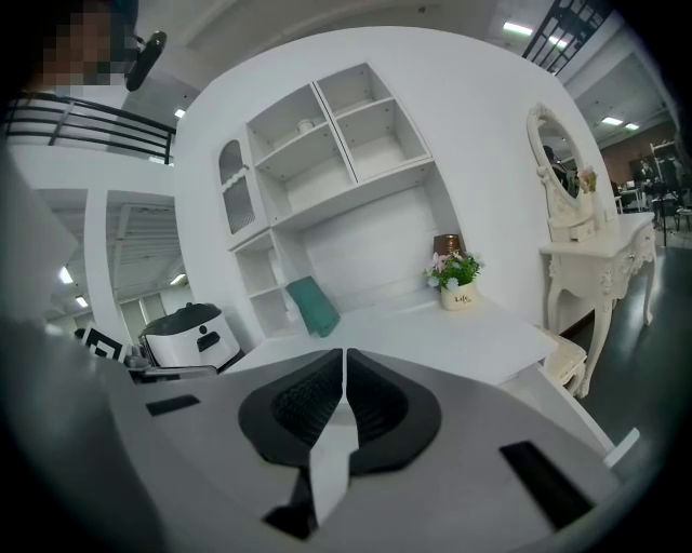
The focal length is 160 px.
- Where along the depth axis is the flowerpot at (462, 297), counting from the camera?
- 0.441 m
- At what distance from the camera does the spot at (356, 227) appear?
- 0.795 m
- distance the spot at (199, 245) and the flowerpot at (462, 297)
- 1.779 m
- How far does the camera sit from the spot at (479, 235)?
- 0.655 m
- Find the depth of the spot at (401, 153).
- 0.682 m
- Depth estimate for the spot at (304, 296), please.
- 0.635 m
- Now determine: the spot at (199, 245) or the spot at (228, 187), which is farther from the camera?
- The spot at (199, 245)
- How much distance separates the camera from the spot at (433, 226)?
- 0.712 m
